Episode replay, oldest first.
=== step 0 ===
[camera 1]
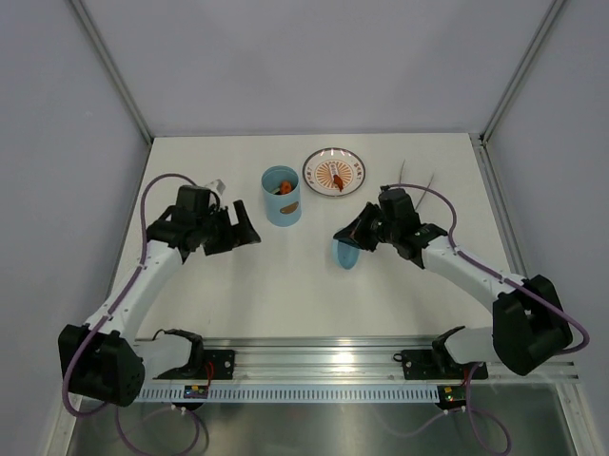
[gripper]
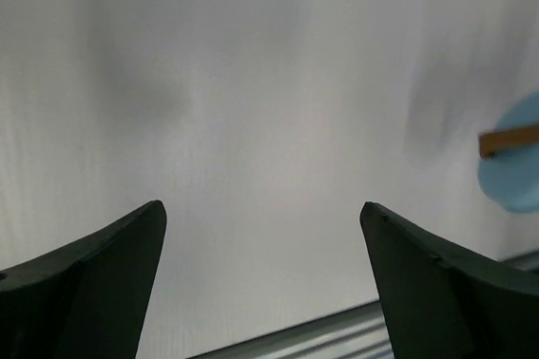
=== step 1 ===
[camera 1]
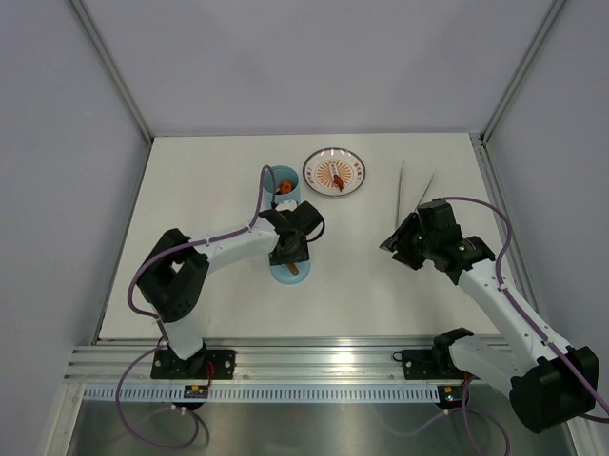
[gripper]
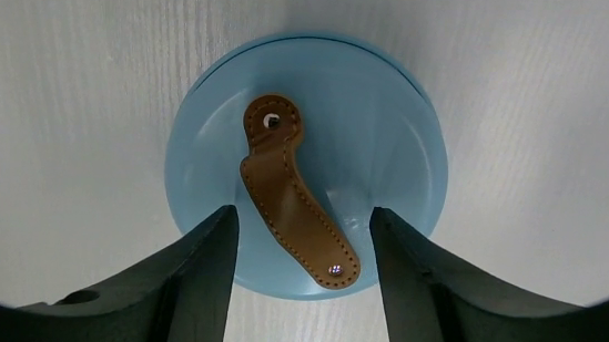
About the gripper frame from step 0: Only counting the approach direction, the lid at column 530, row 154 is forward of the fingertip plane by 0.096m.
